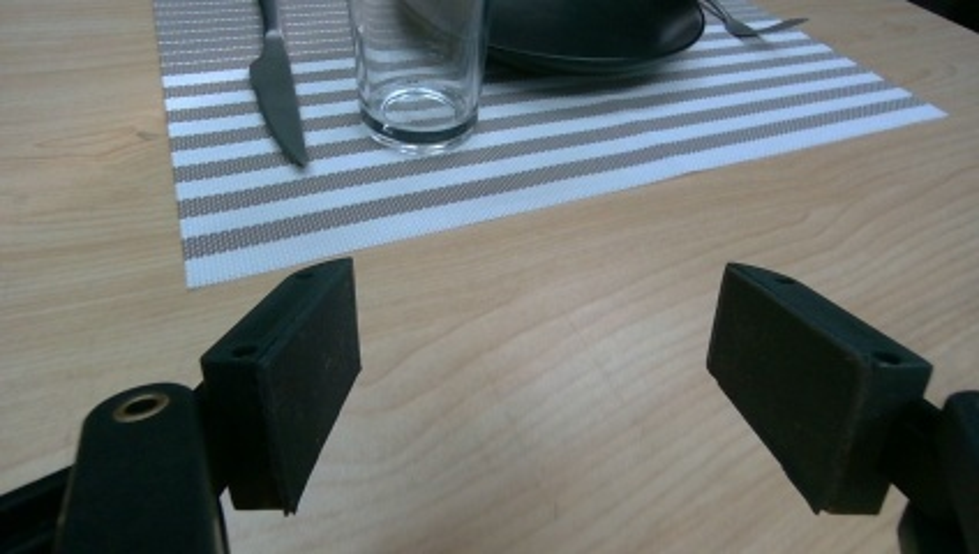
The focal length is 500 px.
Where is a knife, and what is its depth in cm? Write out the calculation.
Location: (278, 88)
Endpoints: (251, 91), (292, 82)
Size in the image = √((292 - 251)² + (91 - 82)²) = 42 px
Actual size ≈ 2.0 cm
Depth = focal length · actual size / size in the image = 500 · 2.0 / 42 = 23.8 cm
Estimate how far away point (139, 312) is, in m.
0.166
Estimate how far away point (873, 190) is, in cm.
26.4
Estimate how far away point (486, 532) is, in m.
0.134
